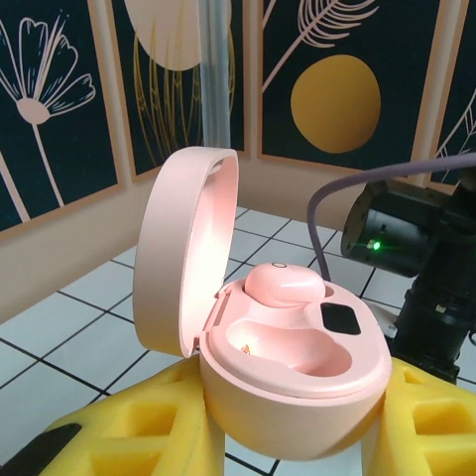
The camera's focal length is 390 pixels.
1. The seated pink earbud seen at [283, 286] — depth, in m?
It's about 0.095 m away.
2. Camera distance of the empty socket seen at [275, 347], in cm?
Estimated at 8.2 cm.
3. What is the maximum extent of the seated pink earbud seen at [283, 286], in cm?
2.0 cm.
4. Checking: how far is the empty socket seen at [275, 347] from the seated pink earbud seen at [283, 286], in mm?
Roughly 17 mm in a straight line.
